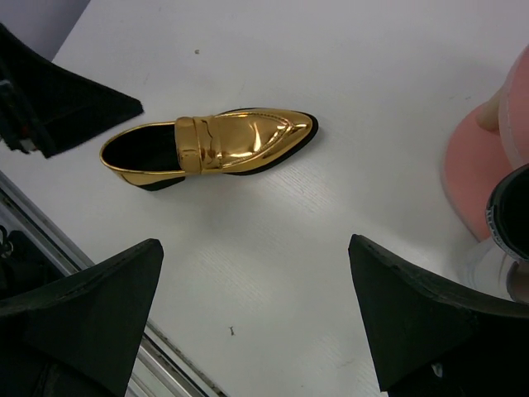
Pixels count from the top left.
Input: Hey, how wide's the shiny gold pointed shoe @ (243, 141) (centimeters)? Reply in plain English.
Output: The shiny gold pointed shoe @ (243, 141) measures 7.2 cm across.
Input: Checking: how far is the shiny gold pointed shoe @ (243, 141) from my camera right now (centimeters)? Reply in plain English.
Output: The distance from the camera to the shiny gold pointed shoe @ (243, 141) is 41.9 cm.
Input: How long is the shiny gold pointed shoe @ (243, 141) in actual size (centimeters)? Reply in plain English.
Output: The estimate for the length of the shiny gold pointed shoe @ (243, 141) is 27.5 cm.
